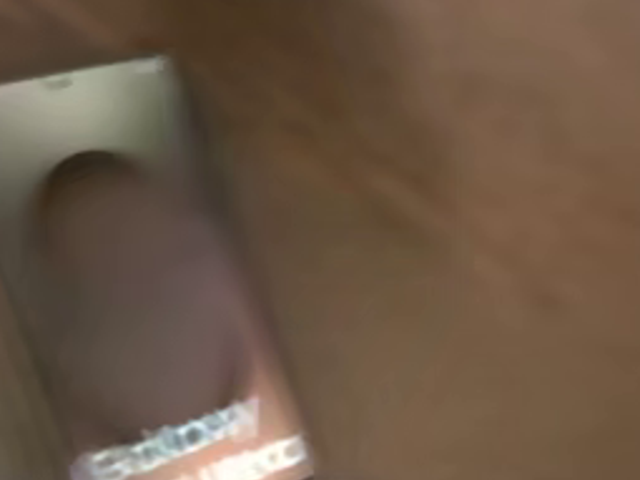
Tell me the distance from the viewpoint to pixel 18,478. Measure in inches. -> 11.0 inches
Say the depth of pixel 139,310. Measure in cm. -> 29.6 centimeters
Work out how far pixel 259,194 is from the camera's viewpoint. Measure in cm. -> 32.3 centimeters
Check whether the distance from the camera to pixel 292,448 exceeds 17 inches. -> nope
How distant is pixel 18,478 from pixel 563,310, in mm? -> 228 millimeters
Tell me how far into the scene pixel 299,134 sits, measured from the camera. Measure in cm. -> 33.3 centimeters
